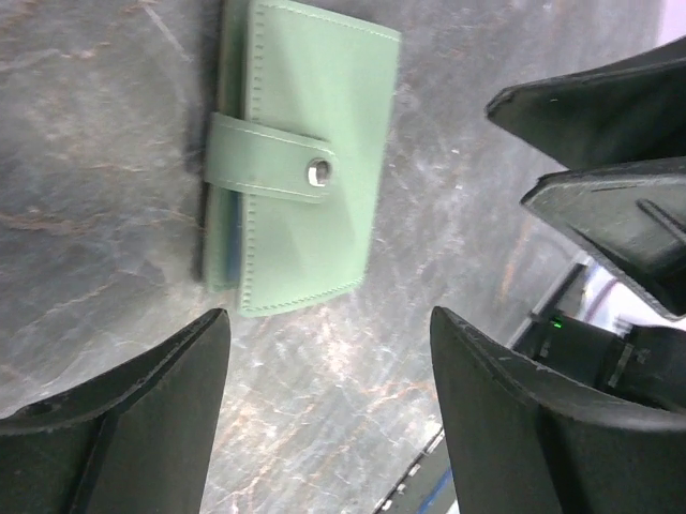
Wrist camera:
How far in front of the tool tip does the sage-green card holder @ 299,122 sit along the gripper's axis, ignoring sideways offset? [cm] 5.2
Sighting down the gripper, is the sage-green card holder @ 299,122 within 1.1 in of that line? No
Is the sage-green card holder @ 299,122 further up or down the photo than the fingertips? Up
